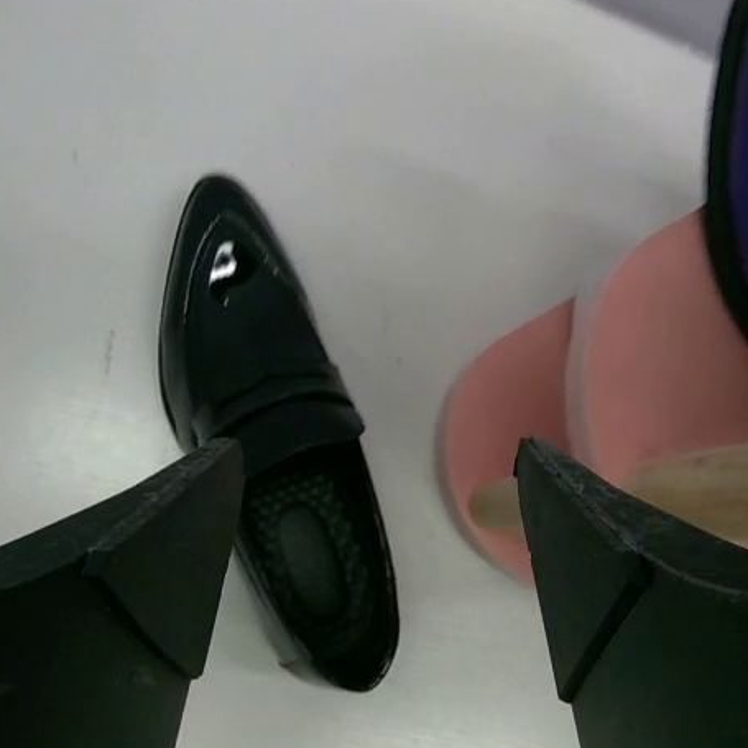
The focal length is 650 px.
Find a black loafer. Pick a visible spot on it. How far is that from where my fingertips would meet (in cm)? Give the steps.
Where the fingertips would meet: pixel (378, 449), depth ≈ 14.9 cm
Black loafer: pixel (247, 374), depth ≈ 33.9 cm
Ahead = object depth - fingertip depth = 33.9 - 14.9 = 19.0 cm
Right of the fingertips ≈ -7.7 cm
Down from the fingertips ≈ -1.9 cm
Total distance = √(ahead² + right² + down²) = √(19.0² + (-7.7)² + (-1.9)²) = 20.6 cm
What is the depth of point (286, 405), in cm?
32.5
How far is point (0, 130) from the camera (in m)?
0.389
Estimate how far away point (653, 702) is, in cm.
7.3
